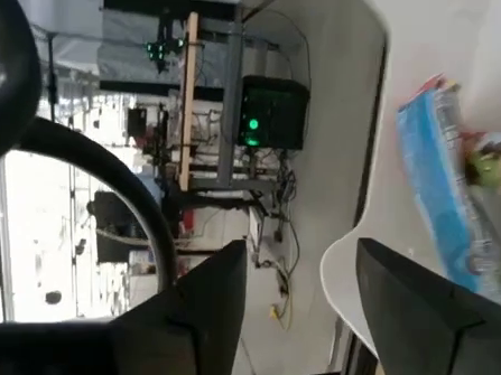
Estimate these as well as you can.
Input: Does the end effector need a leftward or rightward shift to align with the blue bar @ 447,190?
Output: right
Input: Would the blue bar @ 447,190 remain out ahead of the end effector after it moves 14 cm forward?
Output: no
